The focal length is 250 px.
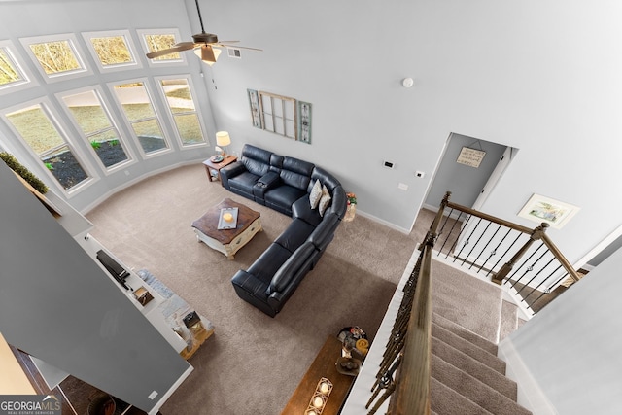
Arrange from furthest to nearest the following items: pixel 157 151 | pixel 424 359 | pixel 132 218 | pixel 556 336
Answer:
pixel 157 151
pixel 132 218
pixel 556 336
pixel 424 359

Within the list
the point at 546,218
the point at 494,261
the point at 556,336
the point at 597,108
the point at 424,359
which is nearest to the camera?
the point at 424,359

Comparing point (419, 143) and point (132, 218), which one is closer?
point (419, 143)

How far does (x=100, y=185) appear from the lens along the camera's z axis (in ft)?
19.2

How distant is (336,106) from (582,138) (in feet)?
11.5

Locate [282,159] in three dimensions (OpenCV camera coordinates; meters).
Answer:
(-0.70, -1.16, 6.02)

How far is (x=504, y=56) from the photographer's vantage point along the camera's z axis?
10.2 feet

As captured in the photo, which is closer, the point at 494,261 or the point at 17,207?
the point at 17,207

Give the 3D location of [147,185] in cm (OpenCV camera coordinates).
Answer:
(-427, -58, 645)

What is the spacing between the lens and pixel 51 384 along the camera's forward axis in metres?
2.10

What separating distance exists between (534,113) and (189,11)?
6747 millimetres

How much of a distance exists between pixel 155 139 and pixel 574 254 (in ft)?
32.8

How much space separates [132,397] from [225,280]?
207 centimetres

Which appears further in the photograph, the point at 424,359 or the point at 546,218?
the point at 546,218

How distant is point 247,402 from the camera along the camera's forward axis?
316 centimetres

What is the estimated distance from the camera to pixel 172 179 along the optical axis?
6.68 metres

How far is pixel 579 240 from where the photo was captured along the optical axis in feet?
12.2

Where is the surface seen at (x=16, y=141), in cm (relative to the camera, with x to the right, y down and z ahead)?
(-527, -118, 443)

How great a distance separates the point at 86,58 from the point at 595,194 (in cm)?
882

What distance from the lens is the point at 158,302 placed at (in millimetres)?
2900

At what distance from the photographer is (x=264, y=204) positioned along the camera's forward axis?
5973mm

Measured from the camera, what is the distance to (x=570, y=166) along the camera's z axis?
330 centimetres

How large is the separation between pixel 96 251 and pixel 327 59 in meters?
4.39
